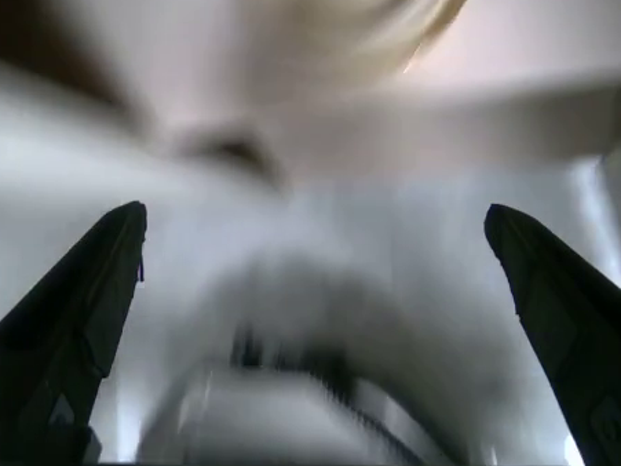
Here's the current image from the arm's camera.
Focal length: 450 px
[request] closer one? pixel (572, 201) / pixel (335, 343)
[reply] Pixel (572, 201).
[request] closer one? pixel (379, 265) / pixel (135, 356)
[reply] Pixel (379, 265).
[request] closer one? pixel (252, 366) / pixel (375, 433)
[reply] Pixel (375, 433).
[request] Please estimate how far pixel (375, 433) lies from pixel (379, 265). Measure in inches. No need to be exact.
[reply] 12 in.
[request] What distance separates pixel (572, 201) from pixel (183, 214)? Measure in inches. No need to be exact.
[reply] 25 in.
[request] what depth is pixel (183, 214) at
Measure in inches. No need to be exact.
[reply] 34 in.
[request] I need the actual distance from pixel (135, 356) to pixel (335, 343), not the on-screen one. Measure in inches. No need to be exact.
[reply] 17 in.
